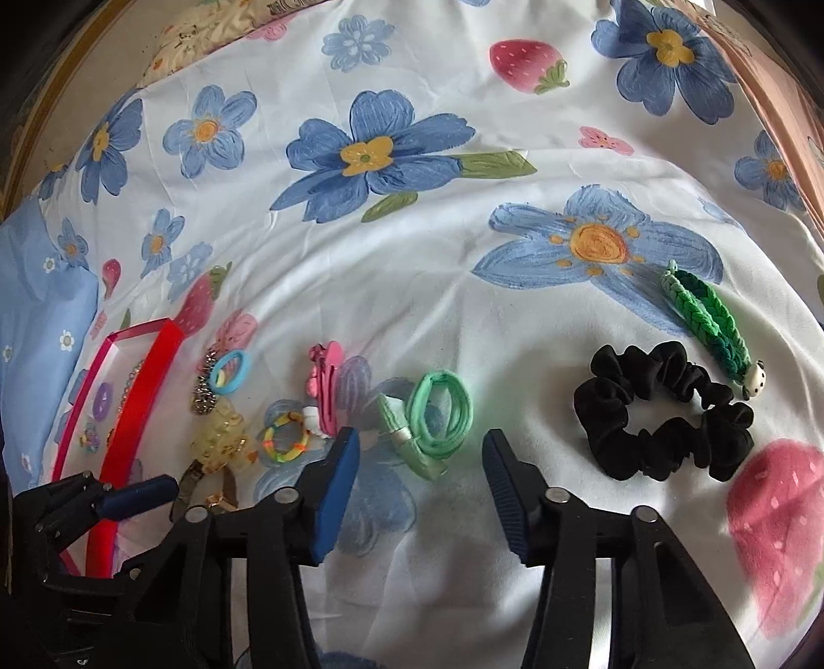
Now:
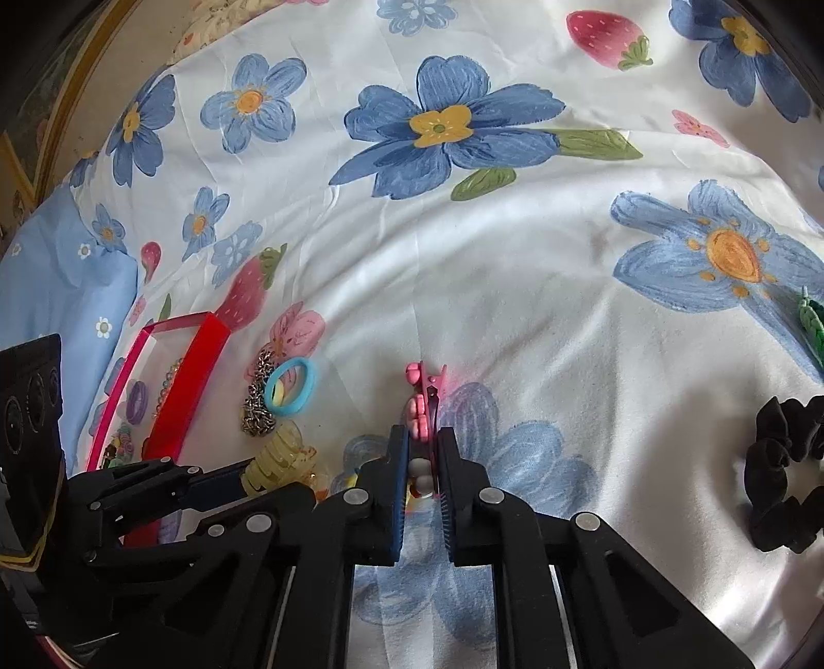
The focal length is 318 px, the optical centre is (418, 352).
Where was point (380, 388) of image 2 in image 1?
[292, 365]
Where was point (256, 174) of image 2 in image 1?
[209, 198]
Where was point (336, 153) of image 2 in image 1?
[277, 181]
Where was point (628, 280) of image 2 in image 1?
[480, 271]
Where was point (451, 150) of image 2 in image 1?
[371, 178]
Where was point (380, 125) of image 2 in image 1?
[316, 156]
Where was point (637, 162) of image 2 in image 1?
[528, 177]
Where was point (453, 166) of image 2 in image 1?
[370, 192]
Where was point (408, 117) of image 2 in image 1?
[340, 148]
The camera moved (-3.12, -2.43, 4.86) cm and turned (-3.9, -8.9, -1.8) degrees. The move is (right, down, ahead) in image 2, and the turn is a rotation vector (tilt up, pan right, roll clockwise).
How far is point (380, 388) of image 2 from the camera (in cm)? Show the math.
In image 1: (292, 365)
Lens distortion: small
Without the rotation = (292, 365) rotated by (3.9, 8.9, 1.8) degrees = (346, 340)
Parallax in y = 340 - 388 = -48 px
Pixels from centre = 340 - 352 = -12 px
Depth = (focal length * move down - pixels from centre * move ahead) / parallax = (318 * (-2.43) - (-12) * 4.86) / (-48) = (-772.74 - (-58.32)) / (-48) = -714.42 / (-48) = 14.9 cm
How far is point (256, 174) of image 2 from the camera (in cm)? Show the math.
In image 1: (209, 198)
Lens distortion: too large to triangulate
Estimated depth ~ 38.3 cm
